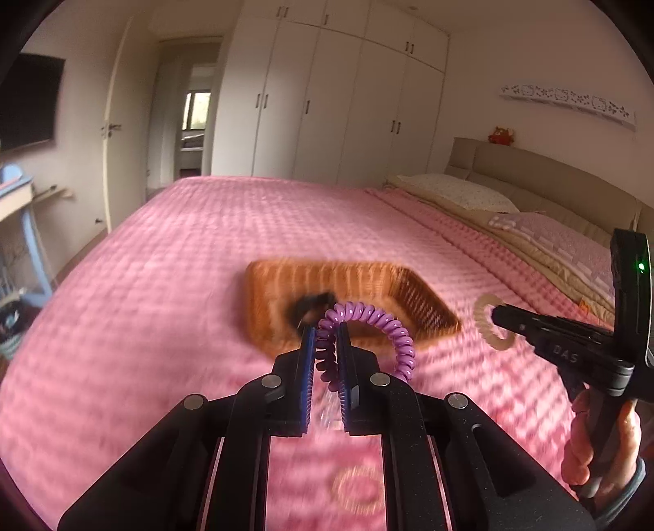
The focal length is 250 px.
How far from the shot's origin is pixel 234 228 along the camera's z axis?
2.017 ft

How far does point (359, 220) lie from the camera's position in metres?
0.877

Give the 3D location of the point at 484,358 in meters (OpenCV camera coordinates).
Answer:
(0.261, 0.147, 0.339)

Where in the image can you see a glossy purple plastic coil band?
[370, 319]

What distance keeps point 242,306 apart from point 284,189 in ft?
2.934

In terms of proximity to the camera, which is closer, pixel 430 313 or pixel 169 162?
pixel 430 313

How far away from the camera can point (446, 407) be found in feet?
0.204

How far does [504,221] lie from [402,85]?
182.9cm

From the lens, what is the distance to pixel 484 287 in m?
0.584

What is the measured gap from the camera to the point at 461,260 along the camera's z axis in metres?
0.726

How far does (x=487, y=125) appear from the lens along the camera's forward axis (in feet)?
4.926

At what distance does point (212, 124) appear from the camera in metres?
1.708

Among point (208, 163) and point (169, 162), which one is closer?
point (208, 163)

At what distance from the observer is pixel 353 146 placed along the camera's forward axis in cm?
204.7

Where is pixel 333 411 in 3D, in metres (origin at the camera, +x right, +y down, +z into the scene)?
(0.007, 0.150, 0.238)

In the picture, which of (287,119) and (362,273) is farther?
(287,119)

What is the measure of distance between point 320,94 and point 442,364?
7.057 ft

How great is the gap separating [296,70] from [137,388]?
2.230 metres
